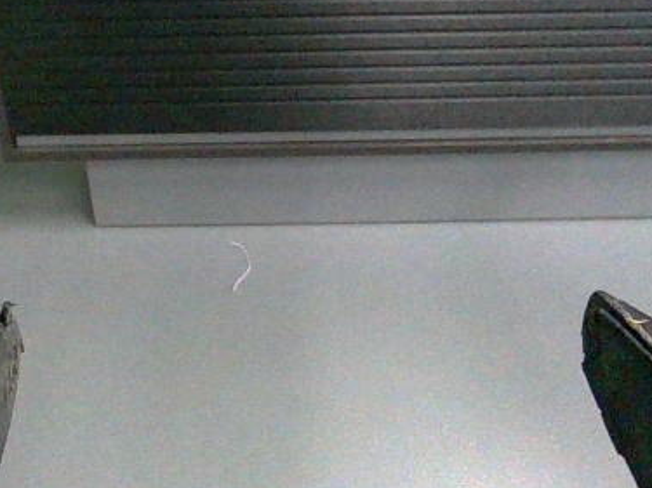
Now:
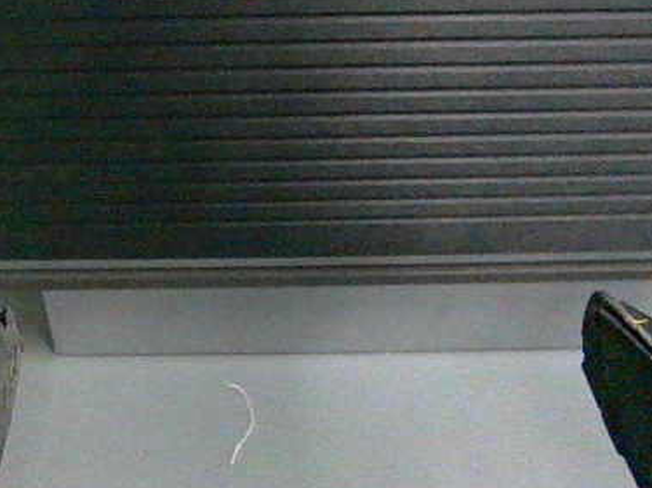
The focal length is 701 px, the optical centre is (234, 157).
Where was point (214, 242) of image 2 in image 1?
[225, 120]
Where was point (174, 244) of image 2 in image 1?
[195, 121]
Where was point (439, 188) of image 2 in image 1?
[393, 76]
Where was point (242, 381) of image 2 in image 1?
[245, 243]
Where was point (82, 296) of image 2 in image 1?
[120, 174]
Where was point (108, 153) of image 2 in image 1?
[147, 47]
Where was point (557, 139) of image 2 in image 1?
[479, 37]
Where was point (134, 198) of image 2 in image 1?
[165, 84]
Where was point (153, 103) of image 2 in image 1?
[182, 7]
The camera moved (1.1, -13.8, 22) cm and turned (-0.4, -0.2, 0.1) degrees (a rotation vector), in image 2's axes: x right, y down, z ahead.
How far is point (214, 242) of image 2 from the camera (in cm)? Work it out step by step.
Match in image 1: (225, 120)
Lens distortion: small
Without the rotation = (225, 120) rotated by (0.4, 0.2, -0.1) degrees = (227, 115)
Parallax in y = 115 - 242 = -127 px
Pixels from centre = 115 - 157 = -42 px
Depth = (focal length × move down - pixels from centre × move ahead) / parallax = (701 × (-13.8) - (-42) × 22) / (-127) = (-9673.8 - (-924)) / (-127) = -8749.8 / (-127) = 68.9 cm
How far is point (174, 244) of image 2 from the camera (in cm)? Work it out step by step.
Match in image 1: (195, 121)
Lens distortion: small
Without the rotation = (195, 121) rotated by (0.4, 0.2, -0.1) degrees = (197, 116)
Parallax in y = 116 - 244 = -128 px
Pixels from centre = 116 - 157 = -41 px
Depth = (focal length × move down - pixels from centre × move ahead) / parallax = (701 × (-13.8) - (-41) × 22) / (-128) = (-9673.8 - (-902)) / (-128) = -8771.8 / (-128) = 68.5 cm
